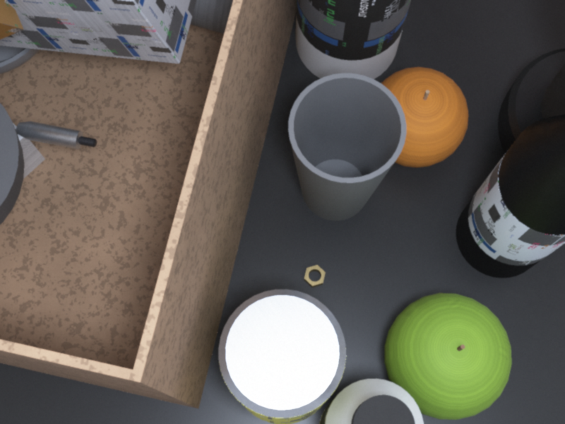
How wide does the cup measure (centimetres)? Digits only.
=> 6.5
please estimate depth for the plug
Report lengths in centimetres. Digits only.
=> 51.3
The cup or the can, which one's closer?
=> can
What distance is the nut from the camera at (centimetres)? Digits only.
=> 54.4
